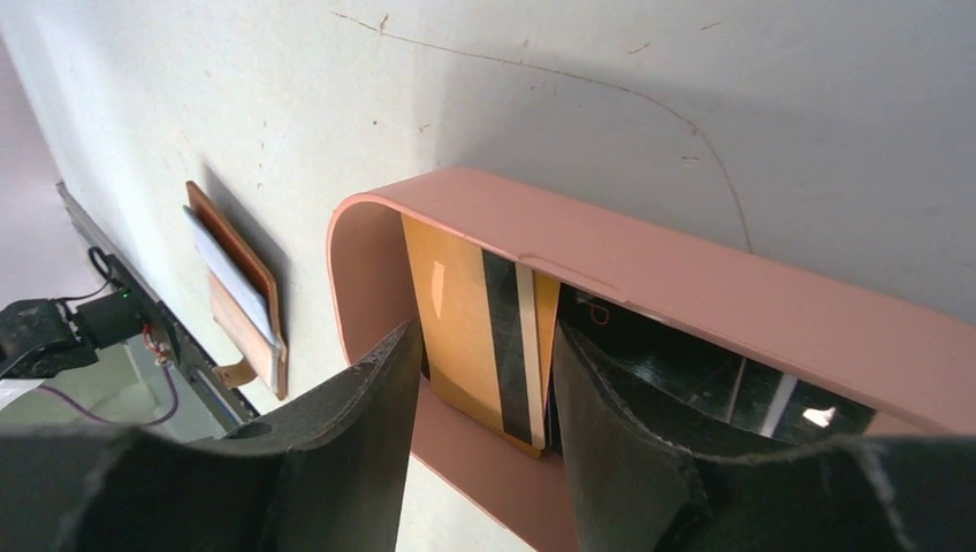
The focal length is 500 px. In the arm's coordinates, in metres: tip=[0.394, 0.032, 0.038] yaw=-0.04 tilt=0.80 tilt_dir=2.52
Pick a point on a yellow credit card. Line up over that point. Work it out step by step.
Yellow credit card: at (460, 311)
Where the gripper would land: (506, 319)
Offset right in the picture ≈ -0.018 m
Offset up in the picture ≈ -0.003 m
Picture right, in the arm's axes = (cos(yaw), sin(yaw)) = (cos(-0.04), sin(-0.04)) = (0.999, -0.040)
Picture up, in the arm's axes = (-sin(yaw), cos(yaw)) = (0.040, 0.999)
Move = offset right × picture right + offset up × picture up = -0.018 × (0.999, -0.040) + (-0.003) × (0.040, 0.999) = (-0.018, -0.002) m
Goal = tip + move = (0.394, 0.032) + (-0.018, -0.002) = (0.376, 0.030) m
Distance to move = √((-0.018)² + (-0.002)²) = 0.018 m
Lined up before the move (within 0.02 m)? 0.018 < 0.02, so yes
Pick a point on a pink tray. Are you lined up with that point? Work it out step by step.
Pink tray: at (691, 276)
Where the gripper would land: (506, 319)
Offset right in the picture ≈ 0.053 m
Offset up in the picture ≈ 0.034 m
Picture right, in the arm's axes = (cos(yaw), sin(yaw)) = (cos(-0.04), sin(-0.04)) = (0.999, -0.040)
Picture up, in the arm's axes = (-sin(yaw), cos(yaw)) = (0.040, 0.999)
Move = offset right × picture right + offset up × picture up = 0.053 × (0.999, -0.040) + 0.034 × (0.040, 0.999) = (0.054, 0.032) m
Goal = tip + move = (0.394, 0.032) + (0.054, 0.032) = (0.448, 0.064) m
Distance to move = √(0.054² + 0.032²) = 0.063 m
Lined up (within 0.02 m)? 0.063 ≥ 0.02, so no
